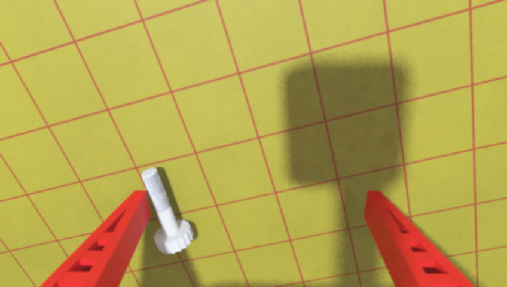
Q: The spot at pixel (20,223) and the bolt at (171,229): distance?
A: Close to 7.0 cm.
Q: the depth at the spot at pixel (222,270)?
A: Estimated at 15.5 cm.
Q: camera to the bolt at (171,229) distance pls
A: Looks like 13.4 cm.
